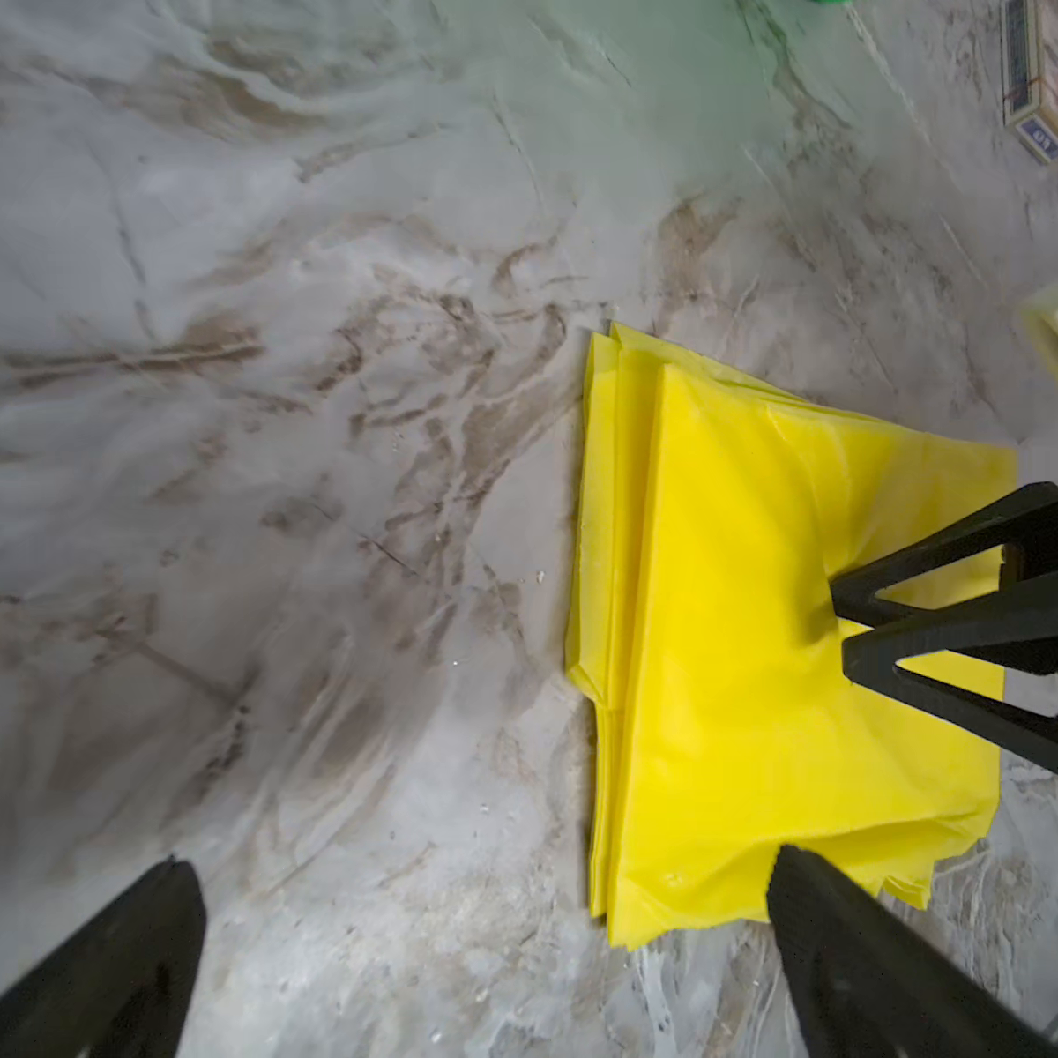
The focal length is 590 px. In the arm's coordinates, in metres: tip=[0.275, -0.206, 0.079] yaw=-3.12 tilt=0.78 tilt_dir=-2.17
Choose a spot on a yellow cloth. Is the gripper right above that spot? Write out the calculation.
Yellow cloth: pixel (747, 490)
Where the gripper would land: (360, 790)
Gap right in the image ~ 0.128 m
Gap up in the image ~ 0.083 m
Image right, in the arm's axes = (cos(yaw), sin(yaw)) = (cos(-3.12), sin(-3.12)) = (-1.000, -0.022)
Image up, in the arm's axes = (-sin(yaw), cos(yaw)) = (0.022, -1.000)
Move = gap right * image right + gap up * image up = 0.128 * (-1.000, -0.022) + 0.083 * (0.022, -1.000) = (-0.126, -0.086) m
New position = tip + move = (0.275, -0.206) + (-0.126, -0.086) = (0.149, -0.292) m
Length of the move = sqrt((-0.126)**2 + (-0.086)**2) = 0.153 m
Lined up (within 0.02 m)? 0.153 >= 0.02, so no
